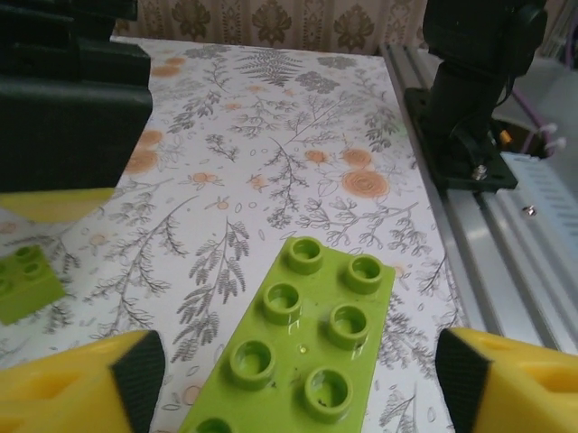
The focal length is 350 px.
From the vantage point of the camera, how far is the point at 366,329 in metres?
0.075

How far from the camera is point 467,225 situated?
26.9 cm

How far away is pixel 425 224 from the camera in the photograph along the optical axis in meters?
0.267

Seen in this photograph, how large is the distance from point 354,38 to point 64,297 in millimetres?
583

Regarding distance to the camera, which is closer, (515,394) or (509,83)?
(515,394)

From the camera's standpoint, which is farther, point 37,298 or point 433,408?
point 37,298

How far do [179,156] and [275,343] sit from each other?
0.274 metres

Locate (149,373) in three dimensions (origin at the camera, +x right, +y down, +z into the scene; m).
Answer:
(-0.036, 0.039, 0.087)

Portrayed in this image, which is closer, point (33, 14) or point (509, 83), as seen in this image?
point (33, 14)

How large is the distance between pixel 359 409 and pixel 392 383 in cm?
12.4

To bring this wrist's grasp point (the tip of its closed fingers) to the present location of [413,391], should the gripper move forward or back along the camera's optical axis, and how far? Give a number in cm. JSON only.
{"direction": "forward", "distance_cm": 8.0}

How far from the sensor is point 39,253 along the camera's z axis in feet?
0.661

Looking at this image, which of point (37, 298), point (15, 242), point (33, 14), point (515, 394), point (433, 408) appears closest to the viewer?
point (515, 394)

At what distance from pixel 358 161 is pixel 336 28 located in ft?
1.242

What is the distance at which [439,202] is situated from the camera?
0.945ft

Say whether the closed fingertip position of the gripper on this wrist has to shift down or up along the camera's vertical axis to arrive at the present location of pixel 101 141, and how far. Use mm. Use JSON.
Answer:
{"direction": "up", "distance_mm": 59}

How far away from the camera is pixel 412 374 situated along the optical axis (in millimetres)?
180

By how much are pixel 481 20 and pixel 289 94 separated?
0.726 feet

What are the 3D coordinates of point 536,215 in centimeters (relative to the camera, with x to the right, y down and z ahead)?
(19.6, -0.2, 28.0)

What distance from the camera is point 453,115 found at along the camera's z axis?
332mm

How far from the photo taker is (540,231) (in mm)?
267

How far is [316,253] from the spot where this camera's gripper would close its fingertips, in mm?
25

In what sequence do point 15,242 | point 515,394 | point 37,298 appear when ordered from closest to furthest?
point 515,394
point 37,298
point 15,242

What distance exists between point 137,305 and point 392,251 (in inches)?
6.56

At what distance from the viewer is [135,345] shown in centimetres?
8.0

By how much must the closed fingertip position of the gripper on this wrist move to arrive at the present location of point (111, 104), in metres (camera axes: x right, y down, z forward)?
(-0.058, -0.069, 0.014)

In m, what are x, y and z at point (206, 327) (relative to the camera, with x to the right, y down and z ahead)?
(-0.048, 0.061, 0.194)
